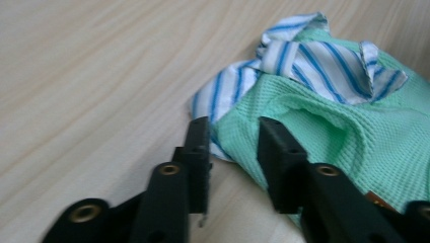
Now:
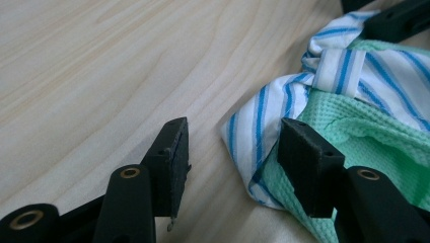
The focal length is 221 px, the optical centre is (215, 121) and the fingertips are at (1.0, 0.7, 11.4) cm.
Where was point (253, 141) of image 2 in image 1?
[209, 110]
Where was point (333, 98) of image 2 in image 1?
[273, 78]
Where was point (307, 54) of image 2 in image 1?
[261, 45]
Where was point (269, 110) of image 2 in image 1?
[224, 87]
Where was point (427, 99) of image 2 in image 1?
[341, 79]
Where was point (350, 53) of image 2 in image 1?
[288, 44]
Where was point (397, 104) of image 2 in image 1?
[319, 82]
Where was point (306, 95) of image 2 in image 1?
[255, 76]
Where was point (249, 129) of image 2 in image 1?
[207, 101]
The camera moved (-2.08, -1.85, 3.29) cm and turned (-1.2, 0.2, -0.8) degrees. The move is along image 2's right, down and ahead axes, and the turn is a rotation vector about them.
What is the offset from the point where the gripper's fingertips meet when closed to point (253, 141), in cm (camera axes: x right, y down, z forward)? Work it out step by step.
Same point in image 1: (209, 110)
Lens distortion: small
With the camera's turn undone = (209, 110) rotated by (1.2, -0.2, 0.8) degrees = (208, 105)
Disparity in x = 208 - 253 = -45 px
Pixels from centre = 208 - 215 = -7 px
Depth = (focal length * move right - pixels from centre * move ahead) / disparity = (221 * (-2.08) - (-7) * 3.29) / (-45) = (-459.68 - (-23.03)) / (-45) = -436.65 / (-45) = 9.7 cm
Right of the camera = (x - centre x) * depth / focal length = (253 - 215) * 9.7 / 221 = 1.7 cm
Down from the camera = (y - centre y) * depth / focal length = (141 - 121) * 9.7 / 221 = 0.9 cm
From the fingertips = (right, down, depth) - fingertips = (1.7, 0.9, 9.7) - (1.0, 0.7, 11.4) = (0.7, 0.2, -1.7) cm
Between the fingers? yes
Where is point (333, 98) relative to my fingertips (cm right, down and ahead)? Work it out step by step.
Same point in image 1: (273, 78)
Lens distortion: small
With the camera's turn undone = (273, 78) rotated by (1.2, -0.2, 0.8) degrees = (273, 74)
Disparity in x = 273 - 333 = -60 px
Pixels from centre = 273 - 215 = 58 px
Depth = (focal length * move right - pixels from centre * move ahead) / disparity = (221 * (-2.08) - 58 * 3.29) / (-60) = (-459.68 - 190.82) / (-60) = -650.5 / (-60) = 10.8 cm
Right of the camera = (x - centre x) * depth / focal length = (333 - 215) * 10.8 / 221 = 5.8 cm
Down from the camera = (y - centre y) * depth / focal length = (98 - 121) * 10.8 / 221 = -1.1 cm
From the fingertips = (right, down, depth) - fingertips = (5.8, -1.1, 10.8) - (1.0, 0.7, 11.4) = (4.8, -1.8, -0.6) cm
Between the fingers? no
